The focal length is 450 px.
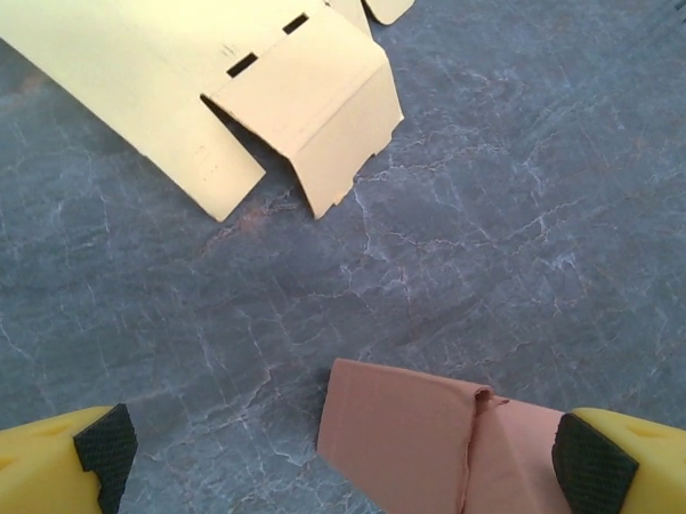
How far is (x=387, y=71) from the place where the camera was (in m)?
0.25

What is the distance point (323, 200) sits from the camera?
230 millimetres

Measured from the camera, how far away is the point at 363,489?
0.15m

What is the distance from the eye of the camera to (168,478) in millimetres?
164

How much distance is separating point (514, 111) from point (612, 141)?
109 millimetres

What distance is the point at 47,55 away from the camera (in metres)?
0.18

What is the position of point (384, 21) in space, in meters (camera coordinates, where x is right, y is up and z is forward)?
(0.028, 0.162, 0.310)

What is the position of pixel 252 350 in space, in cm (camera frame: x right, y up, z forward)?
(-3.9, -4.0, 19.4)

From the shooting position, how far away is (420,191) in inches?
10.60

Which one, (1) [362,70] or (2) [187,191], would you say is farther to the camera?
(1) [362,70]

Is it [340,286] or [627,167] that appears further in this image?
[627,167]

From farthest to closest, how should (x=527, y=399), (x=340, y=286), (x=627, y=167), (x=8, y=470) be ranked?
(x=627, y=167)
(x=527, y=399)
(x=340, y=286)
(x=8, y=470)

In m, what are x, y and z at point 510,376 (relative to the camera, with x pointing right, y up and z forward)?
(0.092, -0.065, 0.245)

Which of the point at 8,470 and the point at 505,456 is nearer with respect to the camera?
the point at 8,470

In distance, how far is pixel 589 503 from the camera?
8.2 cm

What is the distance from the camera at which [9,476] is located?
0.207 ft

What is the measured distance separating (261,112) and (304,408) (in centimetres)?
13.5

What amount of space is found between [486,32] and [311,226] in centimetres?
25.3

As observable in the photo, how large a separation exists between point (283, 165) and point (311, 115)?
0.03m

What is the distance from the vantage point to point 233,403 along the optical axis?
0.18 m

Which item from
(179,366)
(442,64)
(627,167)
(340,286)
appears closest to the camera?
(179,366)

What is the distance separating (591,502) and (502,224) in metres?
0.22

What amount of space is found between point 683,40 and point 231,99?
1.918 feet
